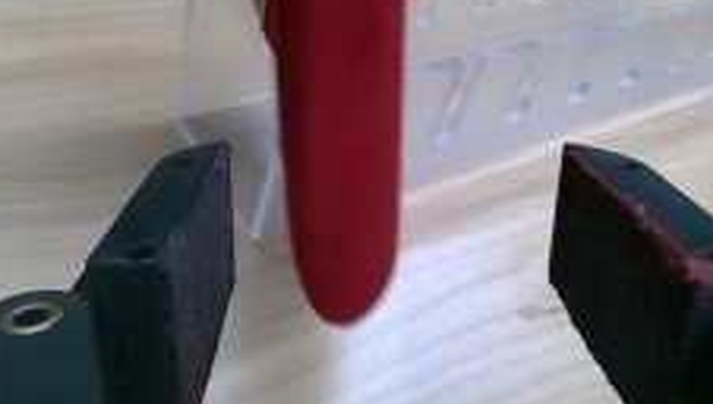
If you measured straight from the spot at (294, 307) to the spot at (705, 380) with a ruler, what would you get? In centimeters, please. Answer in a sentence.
Between the spot at (294, 307) and the spot at (705, 380), the distance is 19.2 cm.
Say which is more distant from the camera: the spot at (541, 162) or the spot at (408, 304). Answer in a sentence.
Seen from the camera, of the spot at (541, 162) and the spot at (408, 304) the further one is the spot at (541, 162).
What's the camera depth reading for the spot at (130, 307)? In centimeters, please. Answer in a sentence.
The spot at (130, 307) appears at a camera distance of 7.3 cm.
